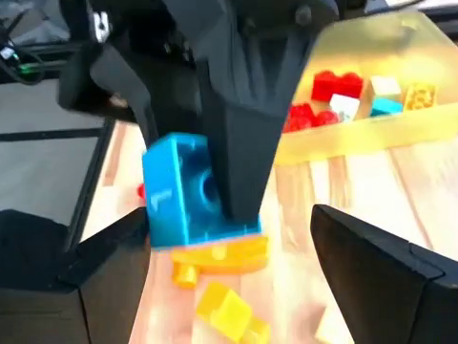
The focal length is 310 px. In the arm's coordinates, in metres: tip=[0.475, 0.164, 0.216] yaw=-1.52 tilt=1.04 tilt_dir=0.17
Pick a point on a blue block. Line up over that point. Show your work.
Blue block: at (187, 221)
Spot straight below the gripper: (240, 223)
Gap right in the picture ≈ -0.013 m
Gap up in the picture ≈ -0.010 m
Picture right, in the arm's axes = (cos(yaw), sin(yaw)) = (cos(-1.52), sin(-1.52)) = (0.051, -0.999)
Picture up, in the arm's axes = (-sin(yaw), cos(yaw)) = (0.999, 0.051)
Move = gap right * picture right + gap up * picture up = -0.013 * (0.051, -0.999) + (-0.010) * (0.999, 0.051) = (-0.011, 0.012) m
Goal = tip + move = (0.475, 0.164) + (-0.011, 0.012) = (0.464, 0.176) m
Distance to move = sqrt((-0.011)^2 + 0.012^2) = 0.016 m
Lined up to begin with (within 0.02 m)? 0.016 < 0.02, so yes
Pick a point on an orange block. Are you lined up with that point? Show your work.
Orange block: at (236, 257)
Spot straight below the gripper: (240, 223)
Gap right in the picture ≈ -0.023 m
Gap up in the picture ≈ 0.064 m, after correcting for the viewing angle (in raw pixels, the point is below the landing spot)
Picture right, in the arm's axes = (cos(yaw), sin(yaw)) = (cos(-1.52), sin(-1.52)) = (0.051, -0.999)
Picture up, in the arm's axes = (-sin(yaw), cos(yaw)) = (0.999, 0.051)
Move = gap right * picture right + gap up * picture up = -0.023 * (0.051, -0.999) + 0.064 * (0.999, 0.051) = (0.063, 0.026) m
Goal = tip + move = (0.475, 0.164) + (0.063, 0.026) = (0.538, 0.190) m
Distance to move = sqrt(0.063^2 + 0.026^2) = 0.068 m
Lined up (within 0.02 m)? 0.068 >= 0.02, so no
